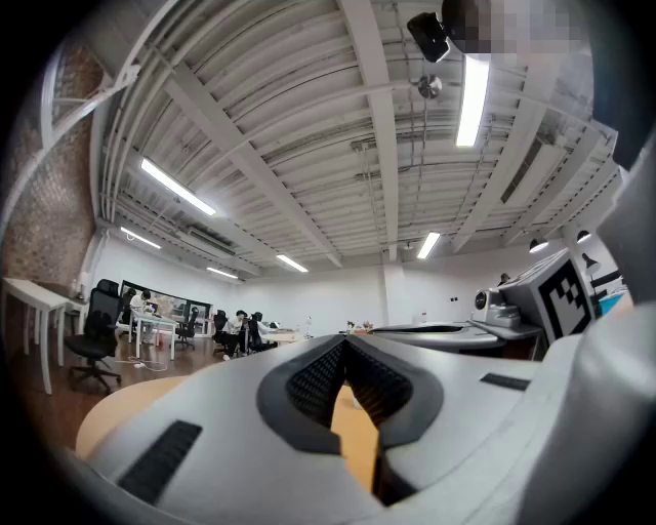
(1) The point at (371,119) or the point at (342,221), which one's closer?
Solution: The point at (371,119).
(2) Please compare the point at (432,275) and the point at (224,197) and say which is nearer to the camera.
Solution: The point at (224,197).
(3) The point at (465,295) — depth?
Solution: Roughly 3.42 m.
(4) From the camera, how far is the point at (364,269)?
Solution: Roughly 4.36 m.
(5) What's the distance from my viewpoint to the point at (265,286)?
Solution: Roughly 4.71 m.
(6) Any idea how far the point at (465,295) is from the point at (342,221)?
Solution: Roughly 3.84 m.
